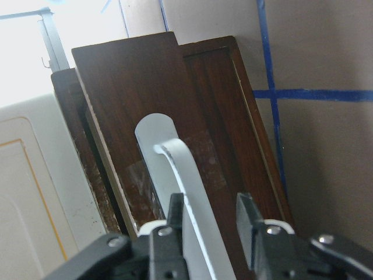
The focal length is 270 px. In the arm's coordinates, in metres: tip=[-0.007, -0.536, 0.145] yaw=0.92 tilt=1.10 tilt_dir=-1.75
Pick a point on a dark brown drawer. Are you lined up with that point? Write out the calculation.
Dark brown drawer: at (128, 76)
Spot straight below the gripper: (367, 131)
Error right in the image ≈ -0.101 m
Error up in the image ≈ 0.046 m
Image right, in the arm's axes = (cos(yaw), sin(yaw)) = (cos(0.92), sin(0.92)) = (0.606, 0.796)
Image up, in the arm's axes = (-sin(yaw), cos(yaw)) = (-0.796, 0.606)
Move = error right × image right + error up × image up = -0.101 × (0.606, 0.796) + 0.046 × (-0.796, 0.606) = (-0.098, -0.053) m
New position = tip + move = (-0.007, -0.536) + (-0.098, -0.053) = (-0.105, -0.589) m
Distance to move = √((-0.098)² + (-0.053)²) = 0.111 m
Lined up (within 0.02 m)? 0.111 ≥ 0.02, so no
